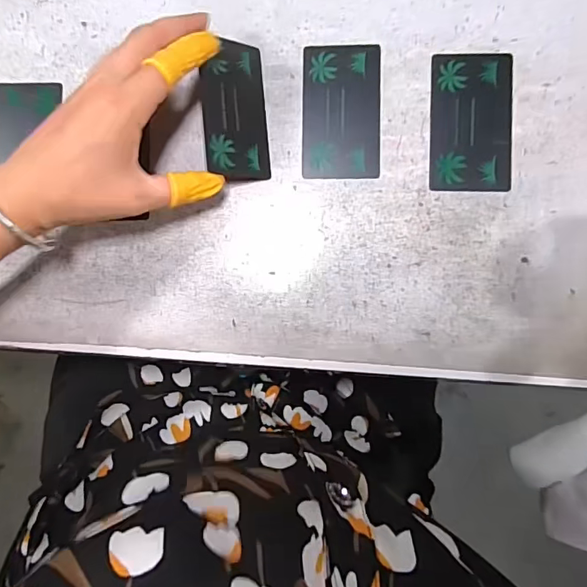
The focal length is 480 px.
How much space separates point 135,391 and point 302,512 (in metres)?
0.27

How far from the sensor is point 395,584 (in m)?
0.19

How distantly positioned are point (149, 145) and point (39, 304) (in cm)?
12.9

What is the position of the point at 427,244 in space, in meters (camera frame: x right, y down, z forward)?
(0.082, -0.032, 0.308)

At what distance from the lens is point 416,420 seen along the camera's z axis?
45.9 cm

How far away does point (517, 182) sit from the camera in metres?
0.31

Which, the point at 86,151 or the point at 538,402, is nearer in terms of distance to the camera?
the point at 86,151

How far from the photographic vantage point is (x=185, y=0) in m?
0.30

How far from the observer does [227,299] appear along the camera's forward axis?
306 millimetres

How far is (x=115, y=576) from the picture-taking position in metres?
0.16

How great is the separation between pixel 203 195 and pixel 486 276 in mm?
179

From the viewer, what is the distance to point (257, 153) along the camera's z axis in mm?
297

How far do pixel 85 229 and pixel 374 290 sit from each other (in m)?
0.19

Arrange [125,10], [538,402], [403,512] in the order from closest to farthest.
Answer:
[403,512] → [125,10] → [538,402]

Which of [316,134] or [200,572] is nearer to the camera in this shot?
[200,572]

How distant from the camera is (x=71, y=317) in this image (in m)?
0.30

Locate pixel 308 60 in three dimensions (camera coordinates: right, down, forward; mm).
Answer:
(8, -153, 304)

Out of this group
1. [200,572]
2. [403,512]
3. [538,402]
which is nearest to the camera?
[200,572]

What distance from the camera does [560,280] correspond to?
1.012 feet

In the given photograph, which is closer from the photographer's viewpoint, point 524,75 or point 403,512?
point 403,512

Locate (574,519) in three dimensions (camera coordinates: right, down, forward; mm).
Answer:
(181, 146, 344)

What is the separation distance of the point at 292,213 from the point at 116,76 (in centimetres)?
13.0
